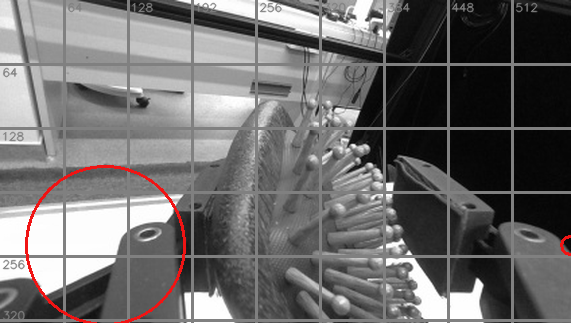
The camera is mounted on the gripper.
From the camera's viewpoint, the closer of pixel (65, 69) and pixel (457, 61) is pixel (65, 69).
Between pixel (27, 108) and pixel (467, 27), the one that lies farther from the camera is pixel (467, 27).
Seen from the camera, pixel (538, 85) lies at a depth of 103.6 cm.
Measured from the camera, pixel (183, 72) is 120.7 cm away.
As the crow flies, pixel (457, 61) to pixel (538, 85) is 31.1 cm.
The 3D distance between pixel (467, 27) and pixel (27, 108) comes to 170.7 cm.
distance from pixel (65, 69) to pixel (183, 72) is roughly 40.5 cm
